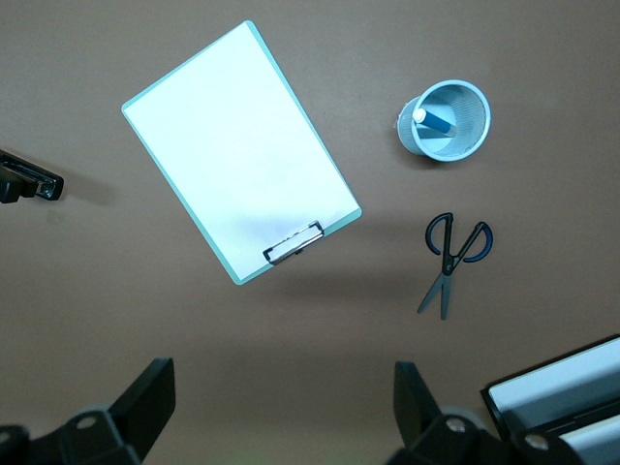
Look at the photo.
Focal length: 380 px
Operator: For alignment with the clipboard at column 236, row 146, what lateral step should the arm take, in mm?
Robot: left 93mm
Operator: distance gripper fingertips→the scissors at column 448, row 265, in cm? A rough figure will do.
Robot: approx. 44cm
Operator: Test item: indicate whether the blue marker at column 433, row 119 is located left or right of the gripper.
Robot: right
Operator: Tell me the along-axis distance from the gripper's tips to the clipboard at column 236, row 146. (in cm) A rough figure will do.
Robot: approx. 39cm
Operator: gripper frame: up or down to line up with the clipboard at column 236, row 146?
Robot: up
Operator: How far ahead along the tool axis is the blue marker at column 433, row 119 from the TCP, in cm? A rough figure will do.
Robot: approx. 29cm
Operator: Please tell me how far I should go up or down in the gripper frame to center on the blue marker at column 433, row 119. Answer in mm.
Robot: up 161mm
